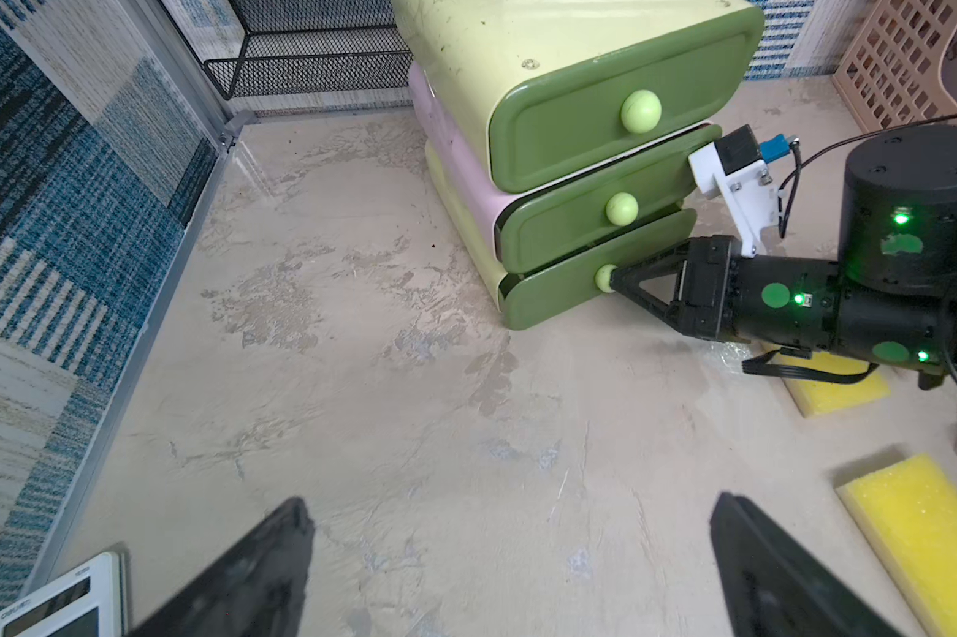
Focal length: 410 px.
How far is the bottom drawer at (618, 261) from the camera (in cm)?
37.8
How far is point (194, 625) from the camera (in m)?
0.062
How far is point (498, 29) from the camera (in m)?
0.242
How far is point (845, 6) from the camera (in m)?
0.552
